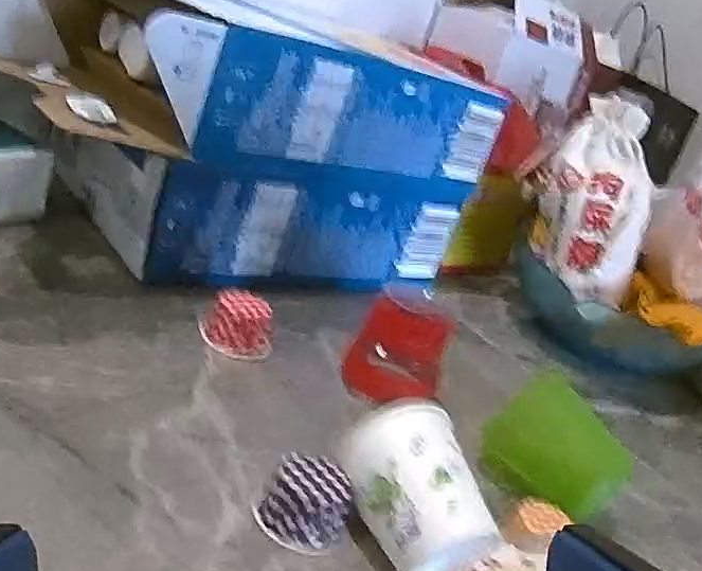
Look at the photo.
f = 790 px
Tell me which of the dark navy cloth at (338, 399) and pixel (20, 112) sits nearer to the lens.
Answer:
no dark navy cloth in view
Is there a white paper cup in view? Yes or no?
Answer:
yes
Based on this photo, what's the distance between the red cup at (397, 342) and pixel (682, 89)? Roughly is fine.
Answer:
~856mm
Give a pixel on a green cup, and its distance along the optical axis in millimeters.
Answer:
(556, 443), 469mm
